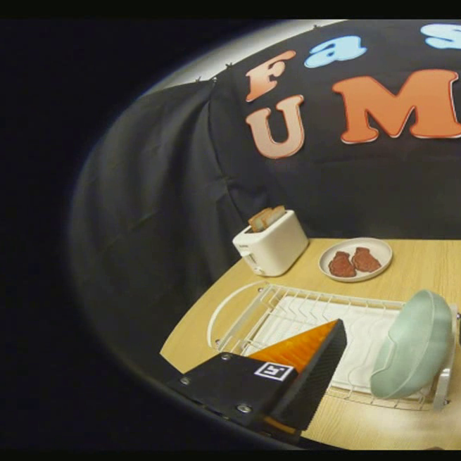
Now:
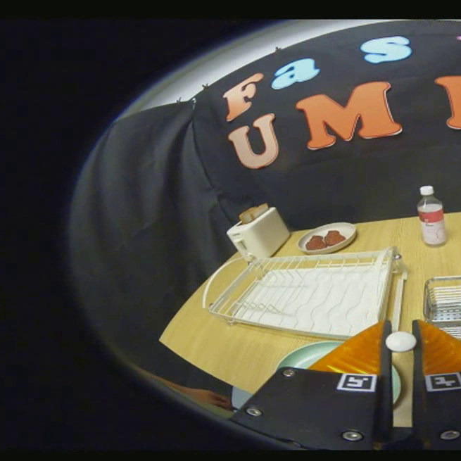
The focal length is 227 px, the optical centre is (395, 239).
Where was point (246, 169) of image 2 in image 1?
[263, 158]
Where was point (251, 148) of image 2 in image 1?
[271, 135]
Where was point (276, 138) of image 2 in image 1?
[303, 125]
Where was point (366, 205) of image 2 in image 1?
[403, 218]
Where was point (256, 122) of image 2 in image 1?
[280, 104]
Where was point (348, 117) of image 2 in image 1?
[398, 108]
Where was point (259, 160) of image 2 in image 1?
[279, 149]
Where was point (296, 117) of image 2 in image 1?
[331, 101]
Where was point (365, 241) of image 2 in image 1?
[403, 270]
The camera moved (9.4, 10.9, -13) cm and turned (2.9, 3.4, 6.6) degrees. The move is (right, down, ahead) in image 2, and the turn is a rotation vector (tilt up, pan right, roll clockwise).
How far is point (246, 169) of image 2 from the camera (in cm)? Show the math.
Match in image 1: (263, 158)
Lens distortion: too large to triangulate
Depth ~ 80.2 cm
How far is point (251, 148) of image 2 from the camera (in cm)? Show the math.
Match in image 1: (271, 135)
Lens distortion: too large to triangulate
Depth ~ 74.8 cm
